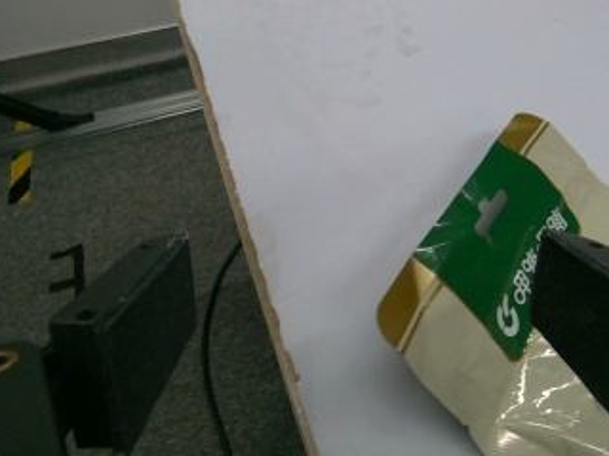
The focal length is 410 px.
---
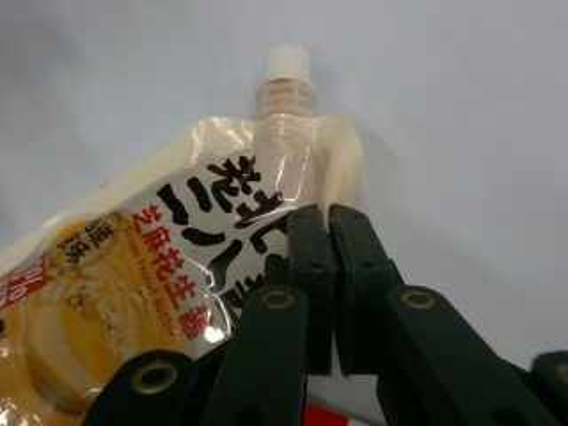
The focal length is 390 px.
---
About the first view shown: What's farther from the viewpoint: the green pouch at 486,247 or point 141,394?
The green pouch at 486,247 is the farther one.
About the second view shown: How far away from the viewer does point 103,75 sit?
167 millimetres.
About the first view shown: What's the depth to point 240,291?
Approximately 823 millimetres.
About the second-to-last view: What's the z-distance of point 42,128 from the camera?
The camera is 1146 millimetres from point 42,128.
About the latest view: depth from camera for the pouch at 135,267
112 millimetres or so.
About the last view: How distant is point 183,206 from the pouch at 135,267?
Estimated: 24 millimetres.
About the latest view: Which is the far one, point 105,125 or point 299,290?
The more distant is point 105,125.
